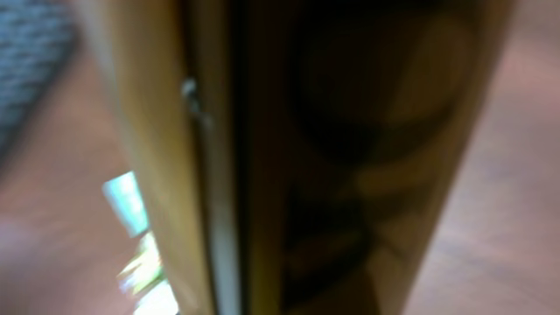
what depth is the point at (36,76) at
In cm, please. Format: JSON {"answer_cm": 44.7}
How much distance separates the camera from the point at (38,252) (cm)? Format: JSON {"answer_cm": 35.8}
Between the point at (118,166) and the point at (493,145), how far is it (cm)? Format: JSON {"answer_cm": 47.6}
The point at (118,166) is how far from the camera (cm)? Format: JSON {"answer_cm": 38.2}
The point at (497,192) is how far from the camera (cm)? Format: JSON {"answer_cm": 31.9}
please estimate depth for the point at (545,221)
In cm, please. Format: JSON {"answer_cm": 30.5}
What is the distance between the point at (38,252) and the point at (545,221), measured point to point (cm)? Format: JSON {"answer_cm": 59.9}
